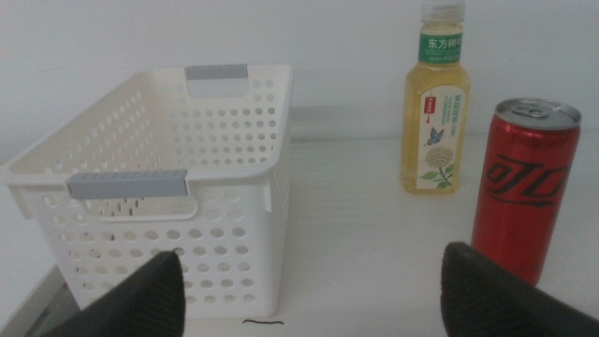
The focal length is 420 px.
the red can at column 535, row 124 L-R distance from jaws	right 152 mm
distance, fingertips to the bottle at column 437, row 80	353 mm
distance camera to the red can at column 535, row 124	281 mm
